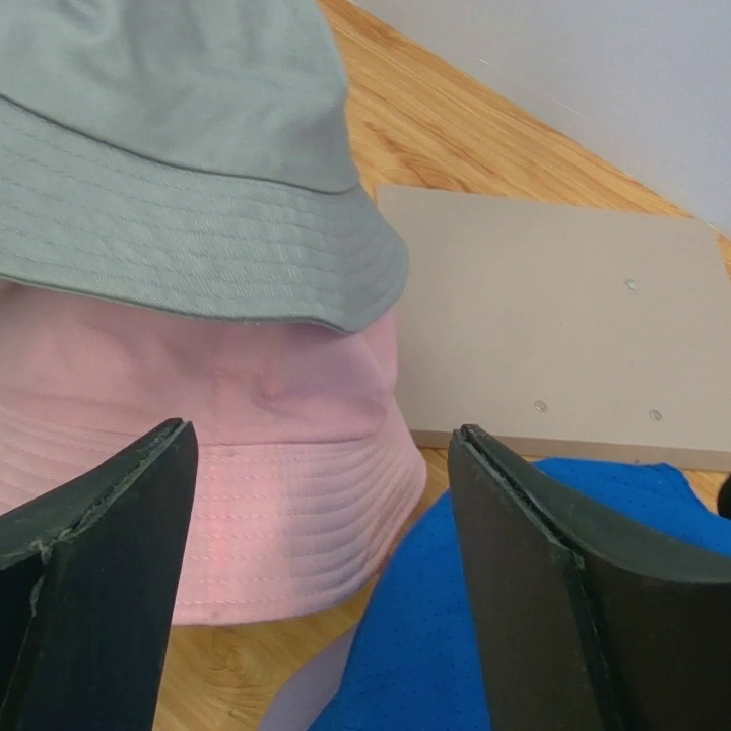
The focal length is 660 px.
tool tip to the pink bucket hat seen at (69, 369) along axis: 6.2 centimetres
end effector lateral offset to the pink bucket hat seen at (69, 369): left by 8.9 centimetres
the grey-brown board seen at (579, 346) axial distance ahead of gripper: 24.4 centimetres
